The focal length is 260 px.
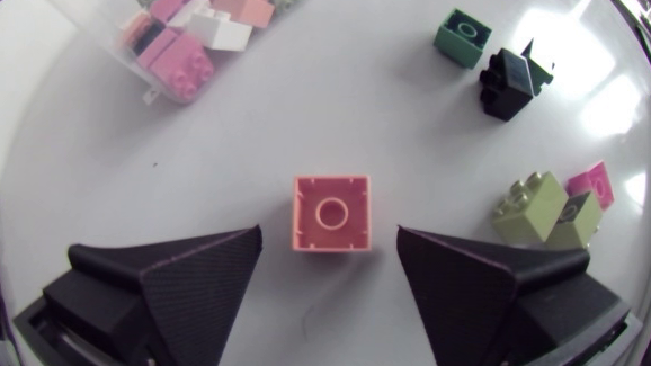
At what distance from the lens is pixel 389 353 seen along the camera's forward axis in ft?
0.34

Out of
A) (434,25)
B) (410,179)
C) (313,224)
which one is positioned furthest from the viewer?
(434,25)

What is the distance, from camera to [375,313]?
0.11 m

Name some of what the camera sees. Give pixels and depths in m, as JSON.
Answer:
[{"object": "orange brick", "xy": [330, 213], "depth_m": 0.106}, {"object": "table", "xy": [204, 152], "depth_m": 0.139}]

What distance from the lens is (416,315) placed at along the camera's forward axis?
109mm

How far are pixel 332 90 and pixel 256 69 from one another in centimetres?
5.4

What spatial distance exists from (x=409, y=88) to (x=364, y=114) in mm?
34

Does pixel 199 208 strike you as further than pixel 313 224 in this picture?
Yes

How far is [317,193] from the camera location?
108 millimetres

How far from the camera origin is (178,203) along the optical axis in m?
0.13

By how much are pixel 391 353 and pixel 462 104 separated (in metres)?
0.14

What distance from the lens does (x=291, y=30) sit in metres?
0.16

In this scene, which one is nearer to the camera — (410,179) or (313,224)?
(313,224)

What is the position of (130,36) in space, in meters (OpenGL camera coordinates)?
(-0.160, 0.115, -0.136)

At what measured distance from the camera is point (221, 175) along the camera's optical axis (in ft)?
0.44

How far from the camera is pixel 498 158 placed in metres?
0.12

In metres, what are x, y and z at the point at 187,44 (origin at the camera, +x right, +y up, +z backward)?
(-0.081, 0.079, -0.117)

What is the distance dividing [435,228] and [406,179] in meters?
0.03
